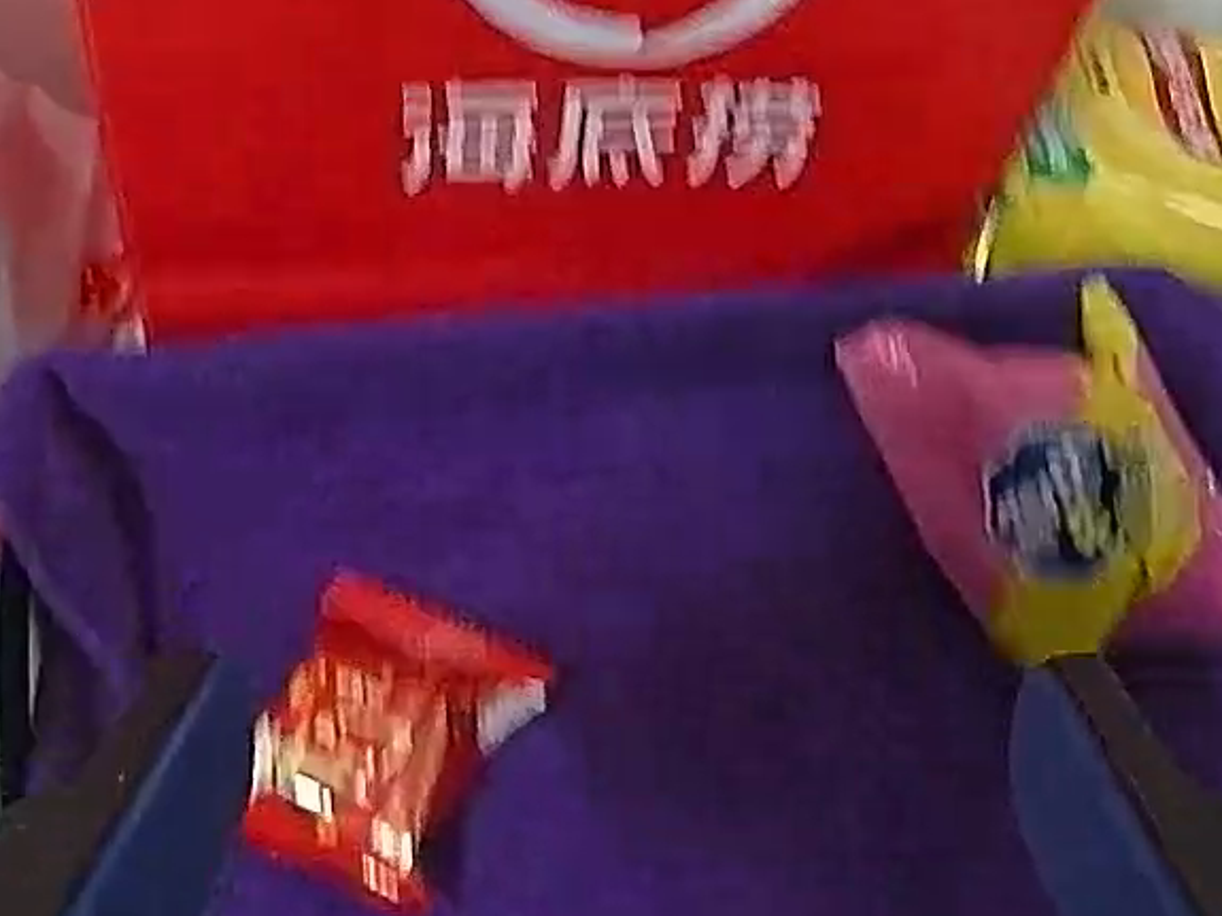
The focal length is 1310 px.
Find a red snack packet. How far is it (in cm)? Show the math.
Position in the image: (400, 702)
Edges: (280, 693), (471, 787)
Size in pixels = sqrt((471 - 280)^2 + (787 - 693)^2) = 213 px
Actual size: about 4.6 cm
Distance = focal length * actual size / size in pixels = 1310 * 4.6 / 213 = 28.3 cm
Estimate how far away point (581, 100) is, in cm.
28.3
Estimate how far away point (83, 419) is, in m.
0.292
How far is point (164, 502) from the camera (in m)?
0.306
